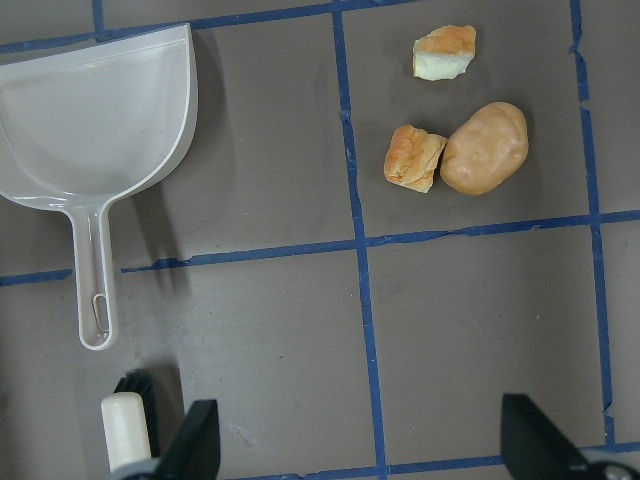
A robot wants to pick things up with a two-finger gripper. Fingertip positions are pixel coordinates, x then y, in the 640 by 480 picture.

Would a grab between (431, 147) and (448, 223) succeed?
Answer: No

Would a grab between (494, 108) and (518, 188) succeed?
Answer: No

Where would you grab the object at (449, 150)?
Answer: [[455, 113], [466, 205]]

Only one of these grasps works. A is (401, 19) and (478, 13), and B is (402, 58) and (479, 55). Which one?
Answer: B

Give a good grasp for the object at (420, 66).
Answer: [[440, 87], [441, 22]]

